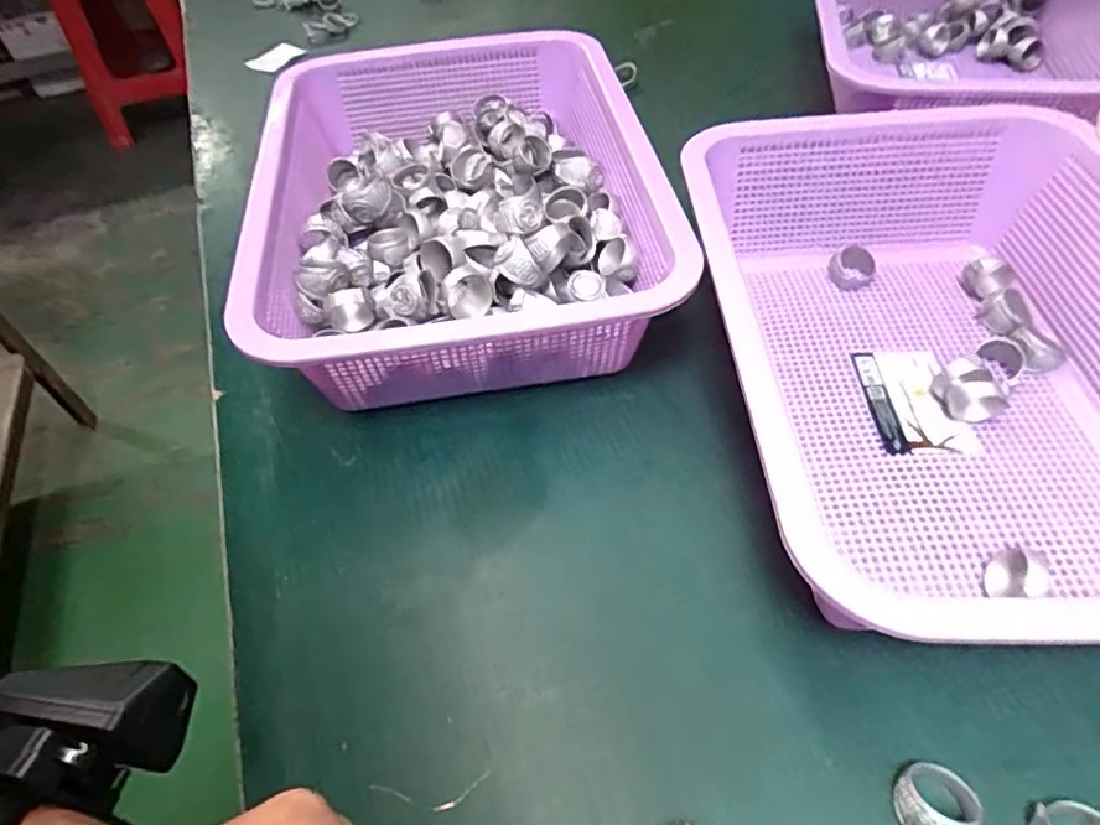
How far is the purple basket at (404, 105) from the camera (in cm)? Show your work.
Edges: (234, 252), (703, 252)
Actual size ≈ 28.8 cm
Size in the image = 703 - 234 = 469 px
Focal length ≈ 690 px
Depth = focal length × actual size / size in the image = 690 × 28.8 / 469 = 42.4 cm
